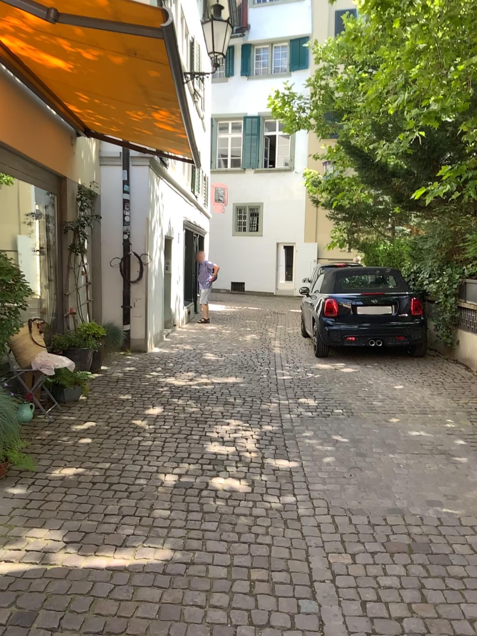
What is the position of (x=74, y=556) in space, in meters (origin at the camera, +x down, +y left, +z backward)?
(1.14, 0.79, -2.53)

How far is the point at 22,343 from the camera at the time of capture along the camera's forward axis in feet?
13.8

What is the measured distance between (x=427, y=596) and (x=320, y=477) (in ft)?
4.28

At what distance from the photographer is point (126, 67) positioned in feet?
12.2

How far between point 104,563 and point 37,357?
232 cm

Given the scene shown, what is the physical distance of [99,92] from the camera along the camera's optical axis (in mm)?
4539

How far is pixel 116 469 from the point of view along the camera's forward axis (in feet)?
11.7

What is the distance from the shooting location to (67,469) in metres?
3.54

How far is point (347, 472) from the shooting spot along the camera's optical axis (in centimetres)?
368

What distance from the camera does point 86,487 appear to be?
3.30 meters

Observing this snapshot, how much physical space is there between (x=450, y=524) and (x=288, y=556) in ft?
3.20

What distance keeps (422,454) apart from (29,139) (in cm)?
435

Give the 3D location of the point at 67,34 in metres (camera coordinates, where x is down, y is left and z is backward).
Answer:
(-1.77, 1.08, -3.33)

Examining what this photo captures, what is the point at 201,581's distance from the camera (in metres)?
2.39

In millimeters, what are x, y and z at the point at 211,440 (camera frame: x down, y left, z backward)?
(991, 227, -4254)

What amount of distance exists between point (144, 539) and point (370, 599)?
1135mm

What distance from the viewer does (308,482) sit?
3520 millimetres
